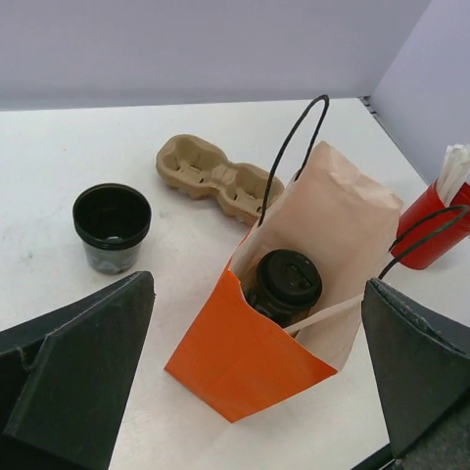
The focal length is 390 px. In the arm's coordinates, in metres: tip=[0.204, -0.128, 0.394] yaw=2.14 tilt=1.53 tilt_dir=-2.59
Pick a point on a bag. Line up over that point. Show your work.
Bag: pixel (244, 364)
Spot straight below the gripper: (155, 441)
Offset right in the picture ≈ 0.053 m
Offset up in the picture ≈ 0.040 m
Picture right, in the arm's axes = (cos(yaw), sin(yaw)) = (cos(2.14), sin(2.14)) = (-0.539, 0.842)
Picture up, in the arm's axes = (-sin(yaw), cos(yaw)) = (-0.842, -0.539)
Move = offset right · picture right + offset up · picture up = 0.053 · (-0.539, 0.842) + 0.040 · (-0.842, -0.539) = (-0.062, 0.023) m
Goal = tip + move = (0.204, -0.128) + (-0.062, 0.023) = (0.142, -0.105) m
Distance to move = √((-0.062)² + 0.023²) = 0.066 m
Lined up to begin with (within 0.02 m)? 0.066 ≥ 0.02, so no
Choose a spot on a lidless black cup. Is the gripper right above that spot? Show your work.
Lidless black cup: pixel (111, 211)
Spot straight below the gripper: (155, 441)
Offset right in the picture ≈ -0.113 m
Offset up in the picture ≈ 0.256 m
Picture right, in the arm's axes = (cos(yaw), sin(yaw)) = (cos(2.14), sin(2.14)) = (-0.539, 0.842)
Picture up, in the arm's axes = (-sin(yaw), cos(yaw)) = (-0.842, -0.539)
Move = offset right · picture right + offset up · picture up = -0.113 · (-0.539, 0.842) + 0.256 · (-0.842, -0.539) = (-0.155, -0.233) m
Goal = tip + move = (0.204, -0.128) + (-0.155, -0.233) = (0.049, -0.361) m
Distance to move = √((-0.155)² + (-0.233)²) = 0.280 m
Lined up (within 0.02 m)? 0.280 ≥ 0.02, so no
